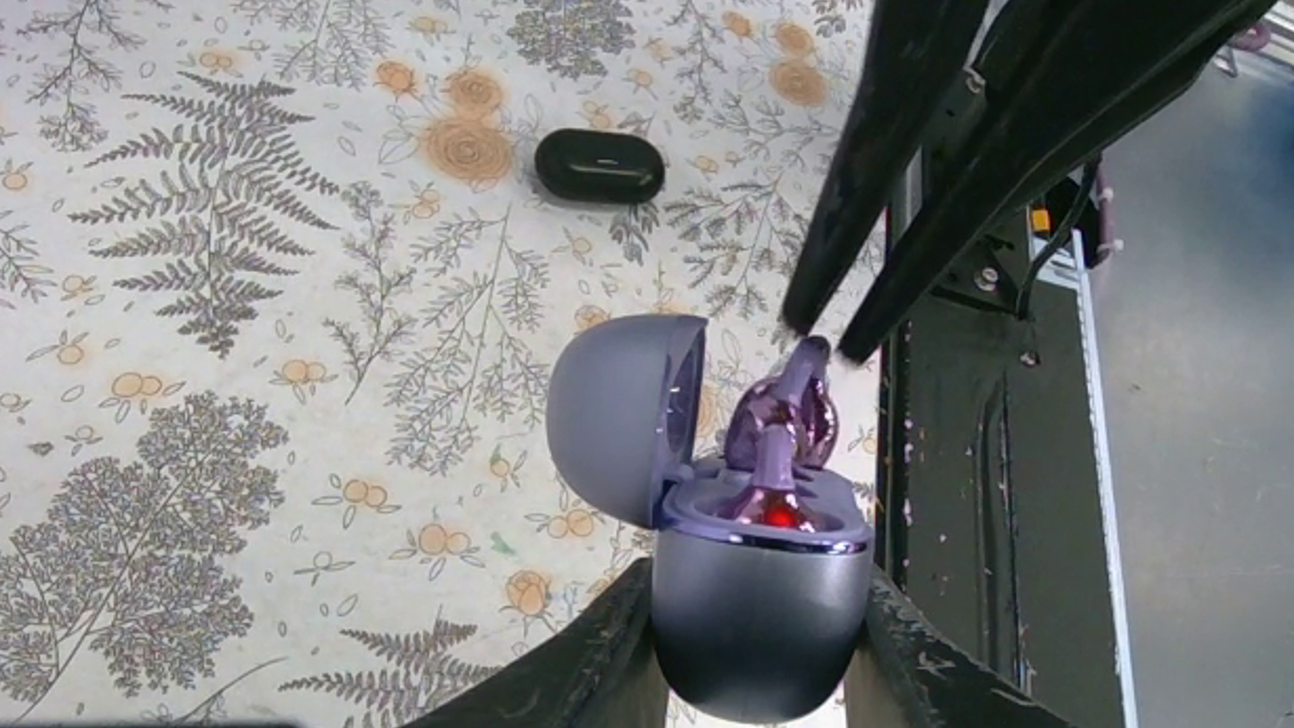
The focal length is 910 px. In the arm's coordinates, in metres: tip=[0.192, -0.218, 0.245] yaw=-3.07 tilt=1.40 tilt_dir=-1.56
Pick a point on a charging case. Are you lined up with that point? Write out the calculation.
Charging case: pixel (745, 564)
Spot straight below the gripper: (754, 582)
Gap right in the picture: about -0.015 m
Gap up in the picture: about -0.016 m
Picture right, in the arm's axes = (cos(yaw), sin(yaw)) = (cos(-3.07), sin(-3.07)) = (-0.997, -0.072)
Picture up, in the arm's axes = (-sin(yaw), cos(yaw)) = (0.072, -0.997)
Move = gap right * picture right + gap up * picture up = -0.015 * (-0.997, -0.072) + (-0.016) * (0.072, -0.997) = (0.014, 0.017) m
Goal = tip + move = (0.192, -0.218) + (0.014, 0.017) = (0.206, -0.201) m
Distance to move = sqrt(0.014^2 + 0.017^2) = 0.022 m
Lined up (within 0.02 m)? 0.022 >= 0.02, so no
